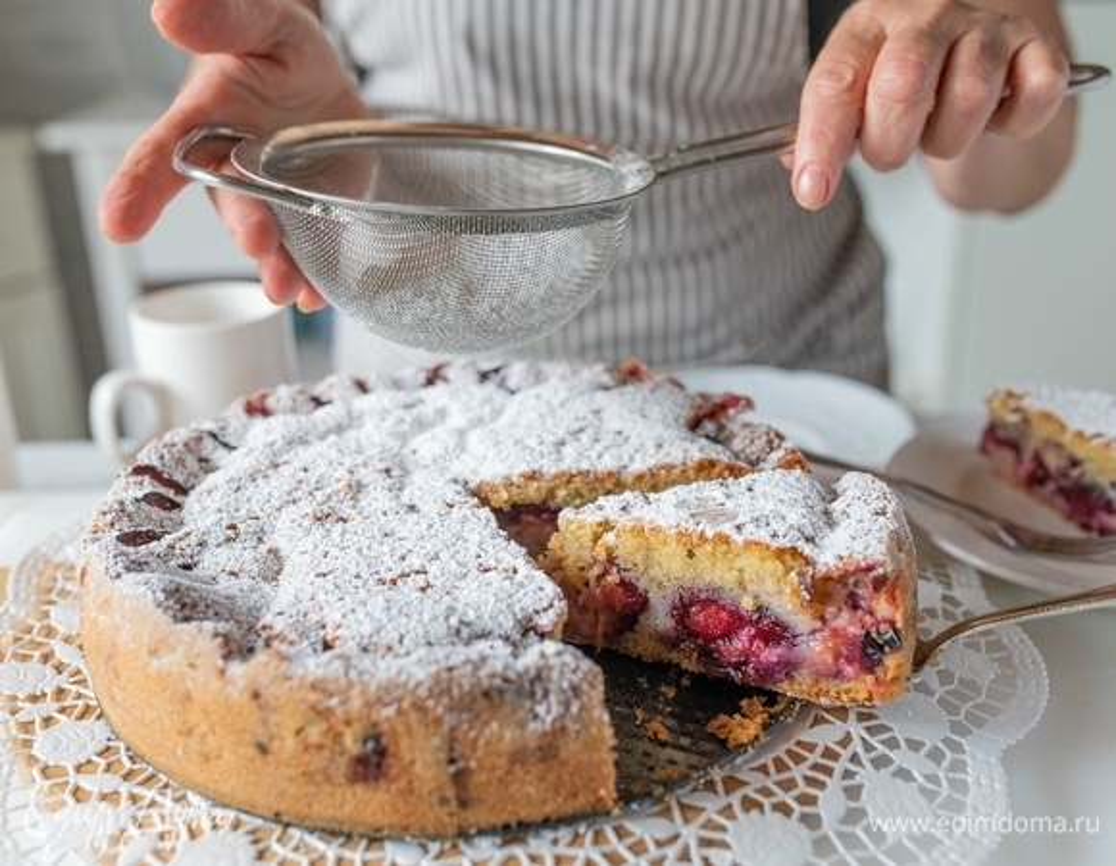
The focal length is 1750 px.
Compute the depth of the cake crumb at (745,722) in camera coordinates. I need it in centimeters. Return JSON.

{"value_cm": 55.0}

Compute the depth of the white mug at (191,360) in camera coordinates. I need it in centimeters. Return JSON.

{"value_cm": 72.6}

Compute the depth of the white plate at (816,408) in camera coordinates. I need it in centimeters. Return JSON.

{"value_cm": 76.3}

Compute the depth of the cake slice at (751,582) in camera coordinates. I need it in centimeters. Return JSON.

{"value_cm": 57.1}

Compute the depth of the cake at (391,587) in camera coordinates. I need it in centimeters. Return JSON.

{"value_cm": 54.3}

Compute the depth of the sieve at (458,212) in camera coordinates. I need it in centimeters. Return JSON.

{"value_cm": 57.4}

